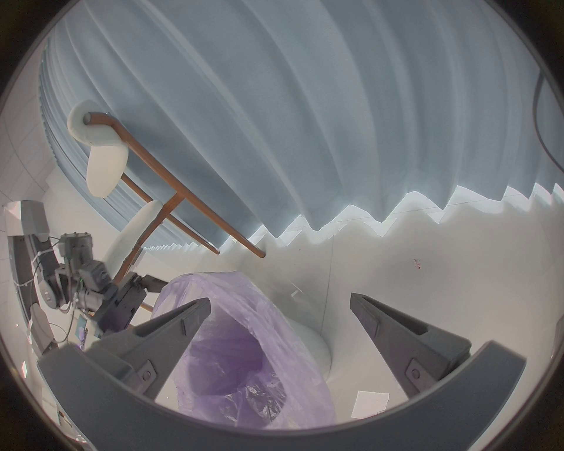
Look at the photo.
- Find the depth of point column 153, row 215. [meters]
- It's roughly 0.327 m from the lens.
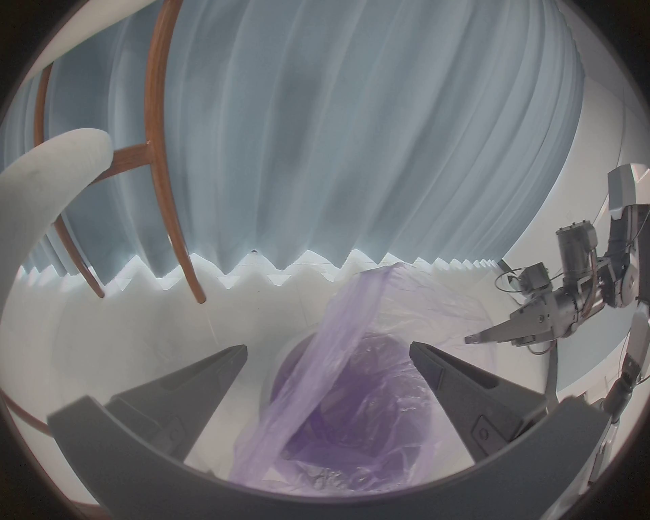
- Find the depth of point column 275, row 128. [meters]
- It's roughly 0.321 m from the lens.
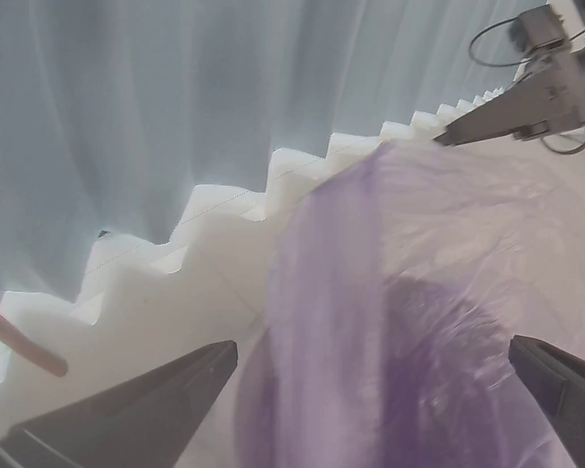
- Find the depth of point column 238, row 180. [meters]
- It's roughly 0.576 m from the lens.
